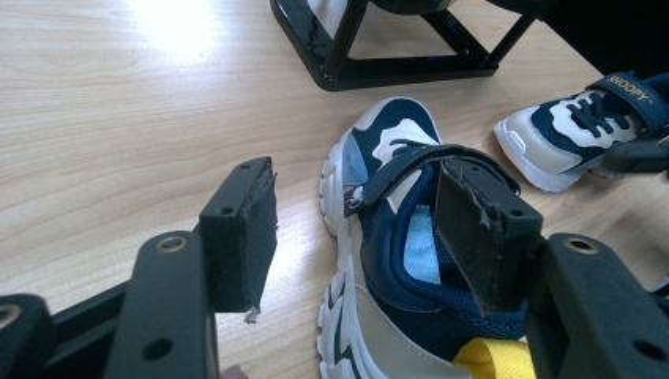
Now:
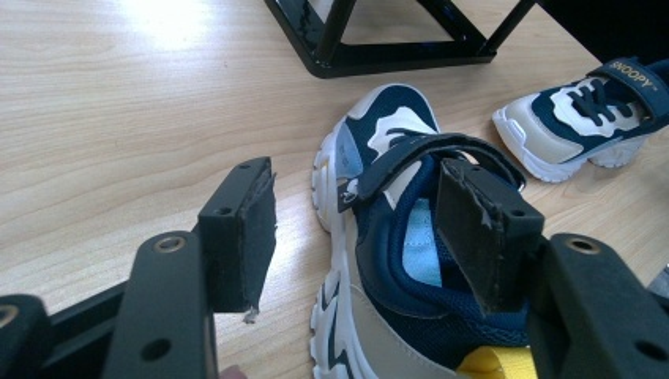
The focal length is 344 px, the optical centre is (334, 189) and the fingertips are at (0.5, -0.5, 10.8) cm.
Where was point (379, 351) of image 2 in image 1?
[381, 345]
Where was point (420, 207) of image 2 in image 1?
[421, 213]
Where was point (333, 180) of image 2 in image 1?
[340, 188]
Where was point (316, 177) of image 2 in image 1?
[323, 185]
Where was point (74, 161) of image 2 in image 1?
[101, 168]
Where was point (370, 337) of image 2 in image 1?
[372, 332]
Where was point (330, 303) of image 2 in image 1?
[336, 303]
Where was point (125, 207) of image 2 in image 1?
[146, 211]
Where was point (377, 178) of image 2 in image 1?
[380, 185]
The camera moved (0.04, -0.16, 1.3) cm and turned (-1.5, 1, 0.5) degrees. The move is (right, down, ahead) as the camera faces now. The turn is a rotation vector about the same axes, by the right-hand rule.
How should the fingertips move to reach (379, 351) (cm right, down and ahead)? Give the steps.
In image 1: (381, 345)
Lens distortion: small
With the camera's turn undone = (381, 345) rotated by (1.5, -1, -0.5) degrees = (376, 334)
Disparity in y = 334 − 351 = -17 px
Pixels from centre = 334 − 189 = 145 px
Depth = (focal length × move down − pixels from centre × move ahead) / disparity = (344 × (-0.16) − 145 × 1.3) / (-17) = (-55.04 − 188.5) / (-17) = -243.54 / (-17) = 14.3 cm
Right of the camera = (x − centre x) × depth / focal length = (379 − 334) × 14.3 / 344 = 1.9 cm
Down from the camera = (y − centre y) × depth / focal length = (351 − 189) × 14.3 / 344 = 6.7 cm
Offset = (right, down, depth) − fingertips = (1.9, 6.7, 14.3) − (0.5, -0.5, 10.8) = (1.4, 7.2, 3.5) cm
Would closing now pinch that exact spot? no
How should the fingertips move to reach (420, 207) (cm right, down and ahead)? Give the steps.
In image 1: (421, 213)
Lens distortion: small
With the camera's turn undone = (421, 213) rotated by (1.5, -1, -0.5) degrees = (415, 203)
Disparity in x = 415 − 420 = -5 px, too small to triangulate
Depth ≈ 18.4 cm
Right of the camera = (x − centre x) × depth / focal length = (420 − 334) × 18.4 / 344 = 4.6 cm
Down from the camera = (y − centre y) × depth / focal length = (207 − 189) × 18.4 / 344 = 1.0 cm
Offset = (right, down, depth) − fingertips = (4.6, 1.0, 18.4) − (0.5, -0.5, 10.8) = (4.1, 1.5, 7.6) cm
Would closing now pinch that exact spot? no
